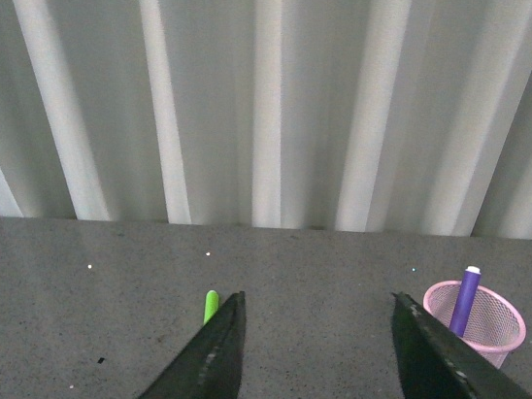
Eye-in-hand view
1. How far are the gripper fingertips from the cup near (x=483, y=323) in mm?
About 371 mm.
